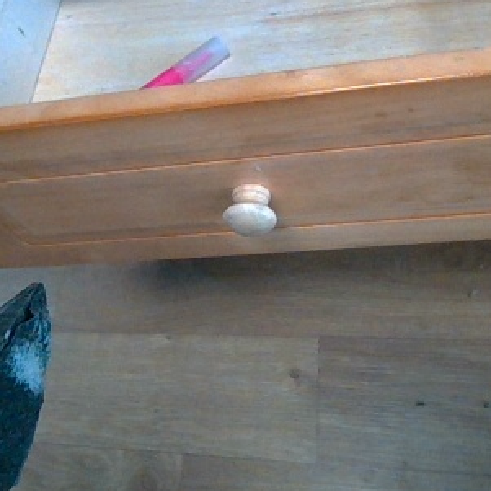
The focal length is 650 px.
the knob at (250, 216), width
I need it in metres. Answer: Best guess: 0.020 m.
